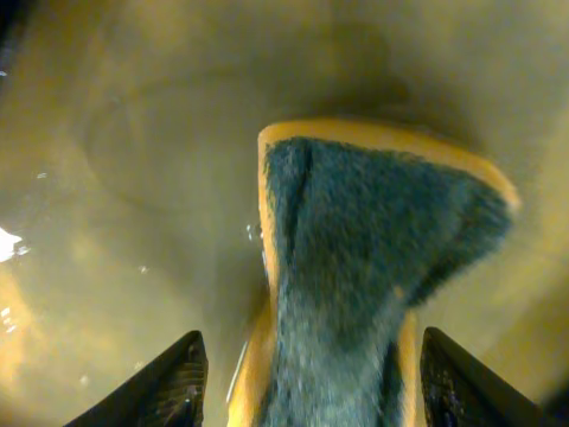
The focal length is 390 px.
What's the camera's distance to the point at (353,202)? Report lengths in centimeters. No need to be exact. 7 centimeters
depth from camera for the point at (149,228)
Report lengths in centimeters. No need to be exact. 10 centimeters
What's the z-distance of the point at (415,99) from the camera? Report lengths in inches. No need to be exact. 3 inches
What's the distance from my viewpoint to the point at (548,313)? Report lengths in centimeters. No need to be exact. 10 centimeters
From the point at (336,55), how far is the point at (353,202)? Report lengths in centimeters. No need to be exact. 4 centimeters
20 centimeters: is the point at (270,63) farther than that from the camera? Nope
